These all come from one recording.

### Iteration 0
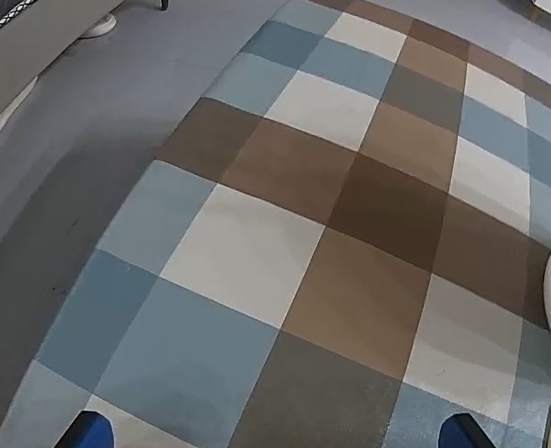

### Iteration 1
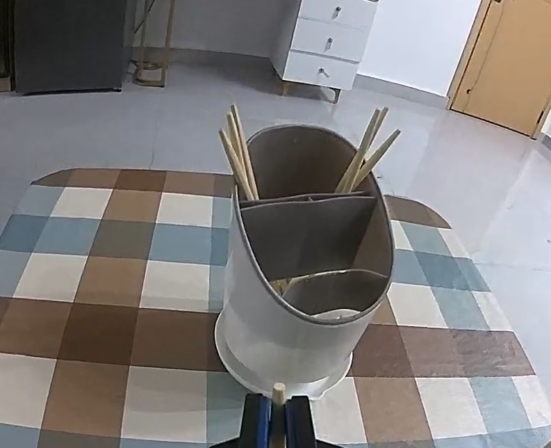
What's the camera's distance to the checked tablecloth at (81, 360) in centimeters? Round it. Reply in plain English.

Seen from the camera, the checked tablecloth at (81, 360) lies at a depth of 31 centimeters.

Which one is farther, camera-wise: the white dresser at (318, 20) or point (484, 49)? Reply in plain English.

Ranking the white dresser at (318, 20) and point (484, 49) by depth, the farther comes out as point (484, 49).

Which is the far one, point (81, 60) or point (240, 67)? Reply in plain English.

Checking point (81, 60) against point (240, 67), the farther from the camera turns out to be point (240, 67).

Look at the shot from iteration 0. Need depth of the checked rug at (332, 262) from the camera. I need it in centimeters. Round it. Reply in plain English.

The checked rug at (332, 262) appears at a camera distance of 21 centimeters.

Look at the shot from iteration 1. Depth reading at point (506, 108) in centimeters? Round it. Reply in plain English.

By my estimate, point (506, 108) is 266 centimeters from the camera.

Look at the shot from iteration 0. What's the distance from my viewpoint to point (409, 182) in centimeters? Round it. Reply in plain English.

The z-distance from the camera to point (409, 182) is 26 centimeters.

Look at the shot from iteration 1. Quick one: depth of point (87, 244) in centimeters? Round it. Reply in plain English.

Point (87, 244) has a depth from the camera of 42 centimeters.

